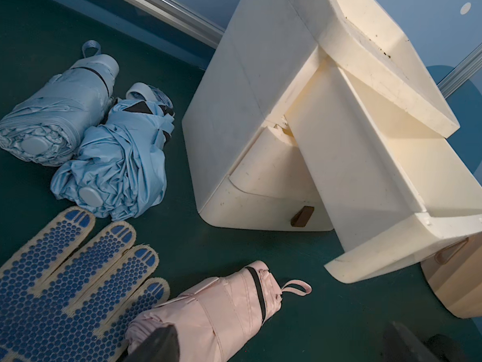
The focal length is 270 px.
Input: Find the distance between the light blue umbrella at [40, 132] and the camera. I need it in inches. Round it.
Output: approximately 9 inches
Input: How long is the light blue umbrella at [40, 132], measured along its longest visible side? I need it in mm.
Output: approximately 148 millimetres
